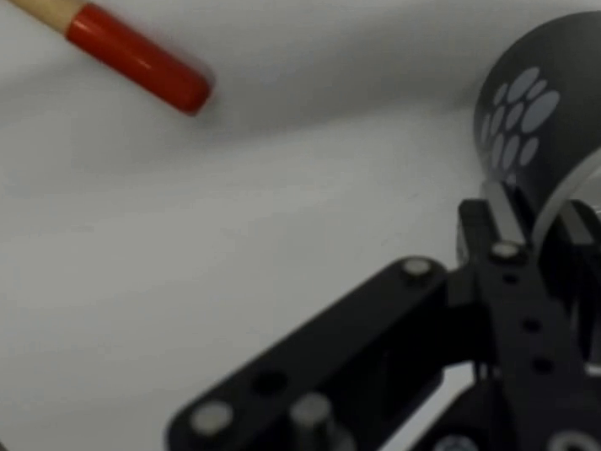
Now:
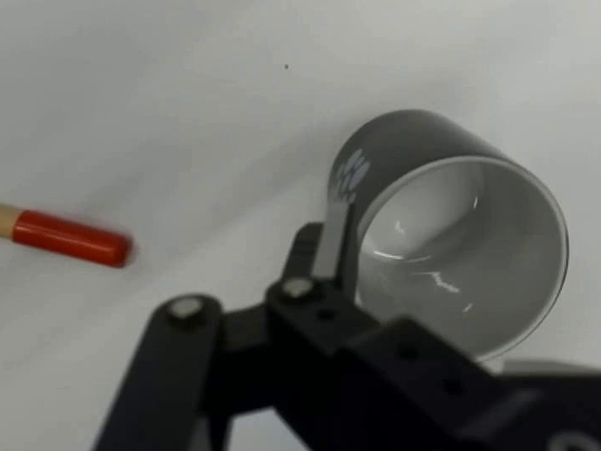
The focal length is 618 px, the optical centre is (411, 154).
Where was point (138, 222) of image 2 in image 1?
[223, 67]
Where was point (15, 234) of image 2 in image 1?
[71, 31]
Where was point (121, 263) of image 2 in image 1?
[195, 110]
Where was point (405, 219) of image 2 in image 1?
hidden
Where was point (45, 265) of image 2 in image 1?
[98, 81]
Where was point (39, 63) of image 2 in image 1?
out of view
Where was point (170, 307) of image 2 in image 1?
on the gripper
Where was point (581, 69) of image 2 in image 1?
out of view
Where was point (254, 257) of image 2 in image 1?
[357, 153]
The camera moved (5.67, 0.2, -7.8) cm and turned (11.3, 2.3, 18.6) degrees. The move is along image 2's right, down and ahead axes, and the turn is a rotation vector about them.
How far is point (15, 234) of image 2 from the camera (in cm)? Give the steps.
In image 1: (71, 31)
Lens distortion: small
Corrected for the turn = (71, 31) rotated by (-11.3, -2.3, -18.6) degrees = (37, 272)
Shift in y = 272 − 234 = 38 px
Pixels from centre = 272 − 154 = 118 px
Depth = (focal length × move down − pixels from centre × move ahead) / shift = (618 × 0.2 − 118 × (-7.8)) / 38 = (123.6 − (-920.4)) / 38 = 1044 / 38 = 27.5 cm
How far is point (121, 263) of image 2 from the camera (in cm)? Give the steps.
In image 1: (195, 110)
Lens distortion: small
Corrected for the turn = (195, 110) rotated by (-11.3, -2.3, -18.6) degrees = (180, 309)
Shift in x = 180 − 121 = 59 px
Pixels from centre = 180 − 411 = -231 px
Depth = (focal length × move right − pixels from centre × move ahead) / shift = (618 × 5.67 − (-231) × (-7.8)) / 59 = (3504.06 − 1801.8) / 59 = 1702.26 / 59 = 28.9 cm
